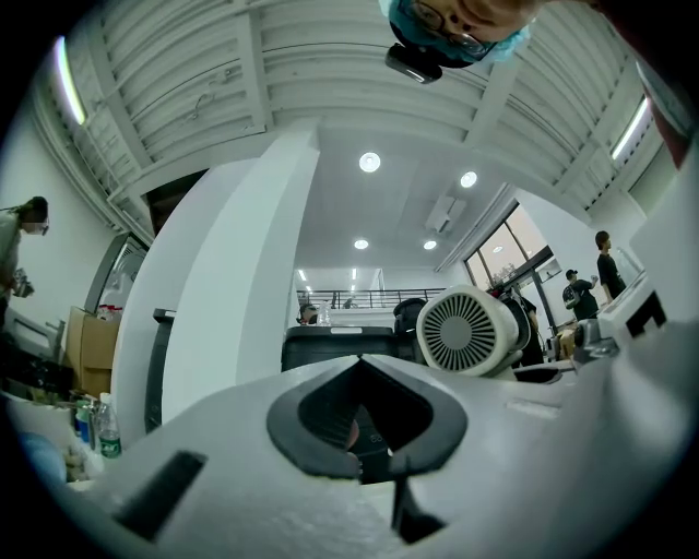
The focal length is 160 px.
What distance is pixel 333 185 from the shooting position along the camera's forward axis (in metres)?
4.235

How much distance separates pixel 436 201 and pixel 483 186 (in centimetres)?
152.9

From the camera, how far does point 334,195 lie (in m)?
4.628

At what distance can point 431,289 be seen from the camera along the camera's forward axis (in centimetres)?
671.7

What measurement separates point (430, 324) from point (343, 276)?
6.950 metres

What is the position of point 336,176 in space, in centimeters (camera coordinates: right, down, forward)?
(-45.2, -270.6, 402.7)

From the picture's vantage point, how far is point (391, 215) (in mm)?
5343

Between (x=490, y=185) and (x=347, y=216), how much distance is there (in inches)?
181.69

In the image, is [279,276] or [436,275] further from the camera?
[436,275]

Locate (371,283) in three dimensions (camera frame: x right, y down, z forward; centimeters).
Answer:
(77.9, 28.0, 703.6)

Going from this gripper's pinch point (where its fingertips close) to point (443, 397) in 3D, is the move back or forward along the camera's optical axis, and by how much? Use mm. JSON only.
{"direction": "back", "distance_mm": 58}

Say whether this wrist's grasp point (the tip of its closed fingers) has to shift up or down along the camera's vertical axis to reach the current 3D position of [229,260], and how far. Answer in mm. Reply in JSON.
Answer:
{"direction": "up", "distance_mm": 94}

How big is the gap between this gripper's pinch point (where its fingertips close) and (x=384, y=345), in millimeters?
696

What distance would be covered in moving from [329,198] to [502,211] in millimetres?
5700

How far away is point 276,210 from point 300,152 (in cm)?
45.1

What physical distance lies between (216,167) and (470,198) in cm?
599.9

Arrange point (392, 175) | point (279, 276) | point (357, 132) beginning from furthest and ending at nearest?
point (392, 175) > point (357, 132) > point (279, 276)

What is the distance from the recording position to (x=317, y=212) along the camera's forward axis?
5154mm

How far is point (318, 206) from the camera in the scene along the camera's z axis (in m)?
4.962

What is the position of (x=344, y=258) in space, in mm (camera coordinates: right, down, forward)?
(-394, -805, 7062)

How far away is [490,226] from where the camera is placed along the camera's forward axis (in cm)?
470.1

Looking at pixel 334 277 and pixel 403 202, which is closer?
pixel 403 202

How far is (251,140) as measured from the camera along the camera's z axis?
1012mm

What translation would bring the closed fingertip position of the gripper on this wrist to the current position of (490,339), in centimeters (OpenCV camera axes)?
(9.6, -0.6, -1.0)

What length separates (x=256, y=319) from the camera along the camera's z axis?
13.38 inches

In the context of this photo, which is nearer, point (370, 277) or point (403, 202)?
point (403, 202)

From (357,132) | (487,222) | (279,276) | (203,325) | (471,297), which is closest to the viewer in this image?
(471,297)
